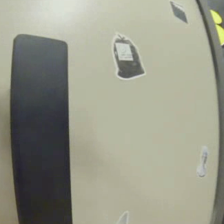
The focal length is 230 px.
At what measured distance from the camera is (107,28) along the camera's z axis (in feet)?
0.589

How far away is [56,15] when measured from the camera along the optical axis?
0.145 meters

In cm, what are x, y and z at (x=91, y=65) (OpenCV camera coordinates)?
(-1.5, -4.0, 16.3)

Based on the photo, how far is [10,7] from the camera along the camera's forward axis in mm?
121

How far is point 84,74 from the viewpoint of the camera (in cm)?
15.7

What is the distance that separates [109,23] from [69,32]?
4.8 centimetres

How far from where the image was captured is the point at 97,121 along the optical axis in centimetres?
16.2

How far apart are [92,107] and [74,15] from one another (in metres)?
0.085

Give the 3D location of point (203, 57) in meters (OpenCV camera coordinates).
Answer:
(0.143, -0.103, 0.319)

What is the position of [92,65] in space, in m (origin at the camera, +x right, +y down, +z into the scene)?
(-0.014, -0.040, 0.163)

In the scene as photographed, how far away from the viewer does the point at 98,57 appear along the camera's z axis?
6.64 inches

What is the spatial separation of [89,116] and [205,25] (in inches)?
13.53

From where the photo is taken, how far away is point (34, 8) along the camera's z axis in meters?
0.133

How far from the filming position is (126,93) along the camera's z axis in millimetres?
186

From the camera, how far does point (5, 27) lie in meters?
0.119
